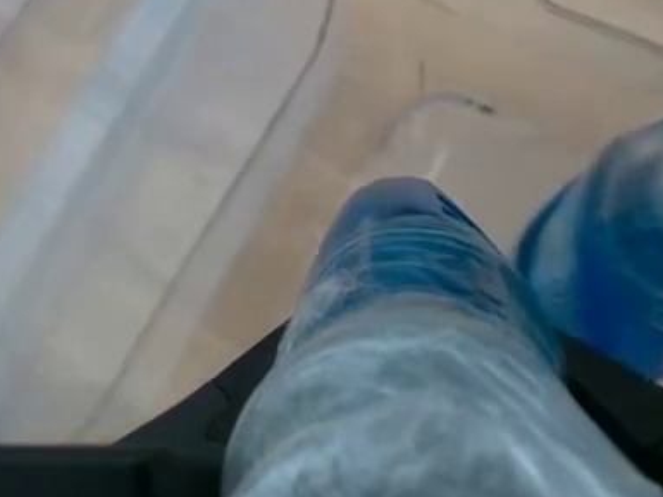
The surface at x=424, y=55 — depth?
10.7 inches
In the actual world, the surface at x=462, y=117 is how far from the surface at x=81, y=241?
7.7 inches
What distance separates the surface at x=615, y=341 from the camera?
4.8 inches
How much distance separates the camera from the surface at x=462, y=117?
10.4 inches
